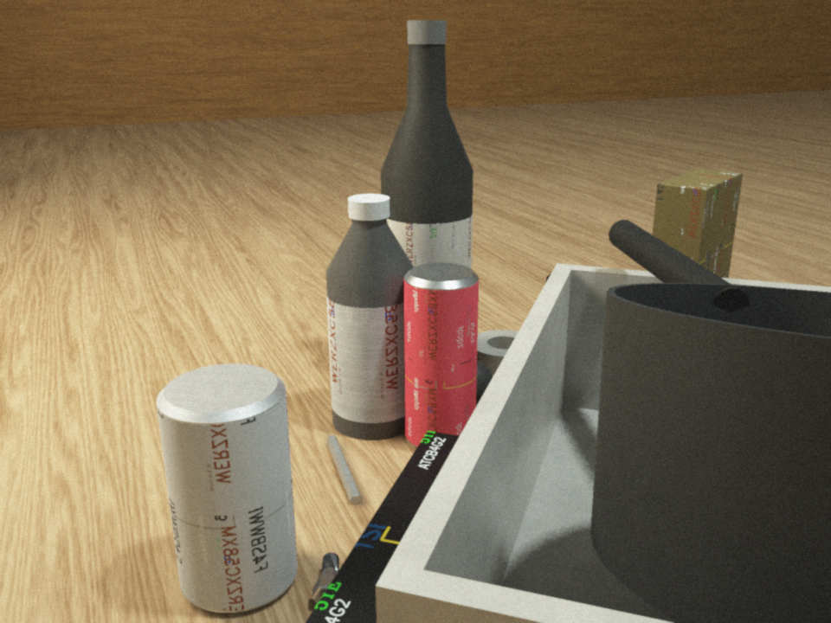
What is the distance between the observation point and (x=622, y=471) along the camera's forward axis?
32.4 centimetres

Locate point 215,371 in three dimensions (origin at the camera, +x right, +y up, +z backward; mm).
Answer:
(-109, -33, -431)

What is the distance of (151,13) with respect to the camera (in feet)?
7.90

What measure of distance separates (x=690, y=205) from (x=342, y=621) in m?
0.41

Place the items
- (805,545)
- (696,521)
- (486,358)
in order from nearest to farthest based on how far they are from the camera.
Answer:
1. (805,545)
2. (696,521)
3. (486,358)

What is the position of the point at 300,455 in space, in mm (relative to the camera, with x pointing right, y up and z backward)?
(-85, -106, -584)

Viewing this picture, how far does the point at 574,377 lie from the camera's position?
640 millimetres

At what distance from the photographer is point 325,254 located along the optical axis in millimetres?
1086

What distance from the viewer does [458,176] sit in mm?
621

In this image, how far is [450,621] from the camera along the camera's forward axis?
10.42 inches

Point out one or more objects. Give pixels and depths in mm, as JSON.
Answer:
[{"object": "bottle", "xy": [368, 324], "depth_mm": 572}, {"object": "can", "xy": [229, 485], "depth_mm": 397}]

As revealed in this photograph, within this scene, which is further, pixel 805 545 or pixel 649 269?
pixel 649 269

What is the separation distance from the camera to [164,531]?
49.8cm

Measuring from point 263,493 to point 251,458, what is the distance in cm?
2.3

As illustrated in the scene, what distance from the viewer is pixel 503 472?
0.41 meters

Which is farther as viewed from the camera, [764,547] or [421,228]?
[421,228]

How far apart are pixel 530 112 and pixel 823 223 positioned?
1640mm

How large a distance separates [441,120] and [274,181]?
1021 millimetres
